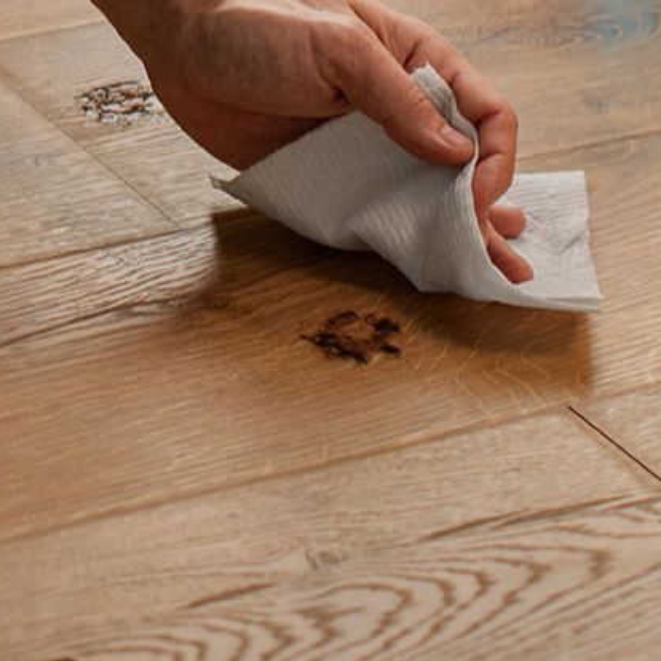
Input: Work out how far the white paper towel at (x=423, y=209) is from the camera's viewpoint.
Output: 1.44 meters.
